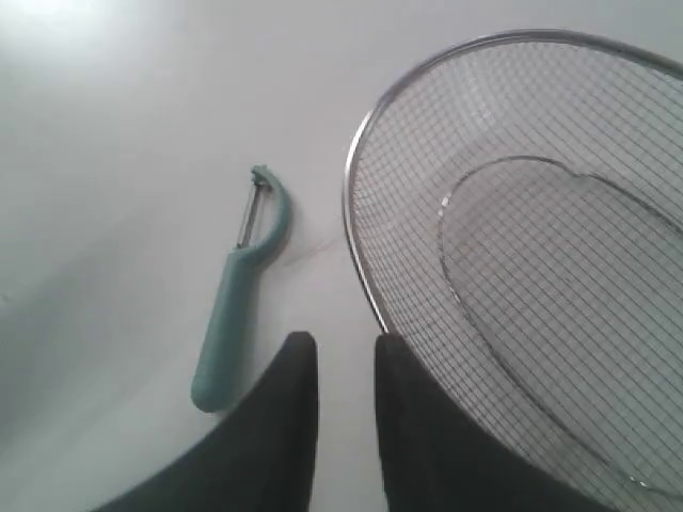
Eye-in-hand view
true distance the point at (523, 491) to the peeler at (240, 309):
28.7 cm.
the peeler at (240, 309) observed depth:
33.5 cm.
sensor-to-point at (524, 48) distance:
31.5 cm.
camera range to the point at (207, 95):
41.2 cm.
distance from camera to the point at (276, 304):
33.6 cm.
the point at (507, 372) range from camera:
29.1 cm.
